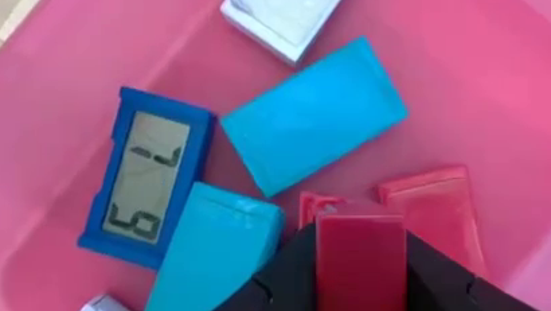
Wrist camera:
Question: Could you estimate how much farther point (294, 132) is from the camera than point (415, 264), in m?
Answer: By about 0.083m.

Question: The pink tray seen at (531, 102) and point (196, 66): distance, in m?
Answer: Looks like 0.138m.

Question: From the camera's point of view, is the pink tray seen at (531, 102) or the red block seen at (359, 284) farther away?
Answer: The more distant is the pink tray.

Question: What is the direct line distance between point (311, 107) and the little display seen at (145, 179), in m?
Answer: 0.067m or so.

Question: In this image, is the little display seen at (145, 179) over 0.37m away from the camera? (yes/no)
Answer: No

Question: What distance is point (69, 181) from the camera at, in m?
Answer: Depth: 0.185m.

